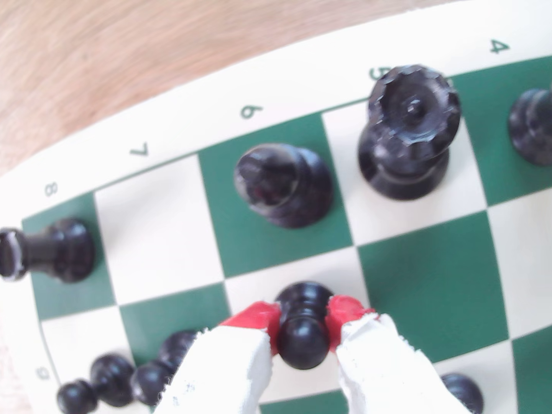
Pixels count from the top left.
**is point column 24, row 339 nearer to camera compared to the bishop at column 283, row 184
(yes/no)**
no

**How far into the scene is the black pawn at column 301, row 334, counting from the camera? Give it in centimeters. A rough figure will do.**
10 cm

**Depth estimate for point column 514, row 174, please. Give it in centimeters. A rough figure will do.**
12 cm

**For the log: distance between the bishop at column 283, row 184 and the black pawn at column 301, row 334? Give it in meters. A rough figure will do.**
0.03 m

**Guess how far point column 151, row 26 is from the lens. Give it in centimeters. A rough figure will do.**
14 cm

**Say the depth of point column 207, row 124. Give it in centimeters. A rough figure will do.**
14 cm

